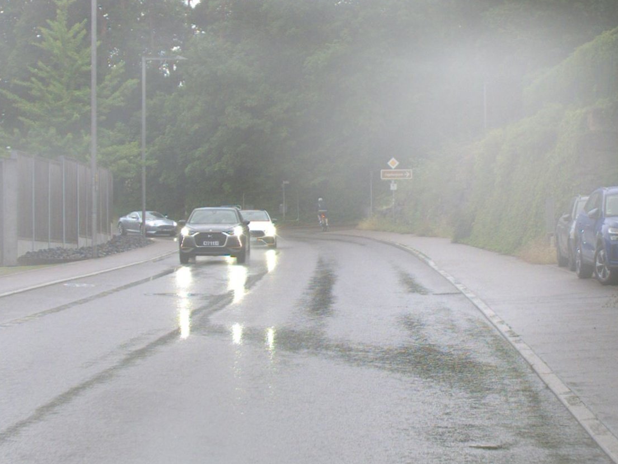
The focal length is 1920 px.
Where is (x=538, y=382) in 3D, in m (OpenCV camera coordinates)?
(2.05, 1.33, 17.17)

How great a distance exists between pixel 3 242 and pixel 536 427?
40.9 meters

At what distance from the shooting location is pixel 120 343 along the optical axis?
21028 millimetres

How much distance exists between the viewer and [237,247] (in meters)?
52.1

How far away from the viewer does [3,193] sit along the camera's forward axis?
175 feet

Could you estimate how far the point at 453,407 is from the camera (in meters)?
14.8

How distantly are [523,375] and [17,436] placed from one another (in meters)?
6.41

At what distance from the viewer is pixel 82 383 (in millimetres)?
16426

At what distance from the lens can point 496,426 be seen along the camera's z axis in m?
13.8

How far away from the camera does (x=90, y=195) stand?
62368 millimetres

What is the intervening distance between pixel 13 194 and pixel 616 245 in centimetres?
2494

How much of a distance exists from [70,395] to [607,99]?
111 ft

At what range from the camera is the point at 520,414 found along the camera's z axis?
47.7ft

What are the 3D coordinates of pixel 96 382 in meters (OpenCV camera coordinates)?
(-1.84, 1.29, 16.52)

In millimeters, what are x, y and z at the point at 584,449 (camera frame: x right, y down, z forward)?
(1775, 1388, 12383)

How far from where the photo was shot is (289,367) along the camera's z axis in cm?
1848
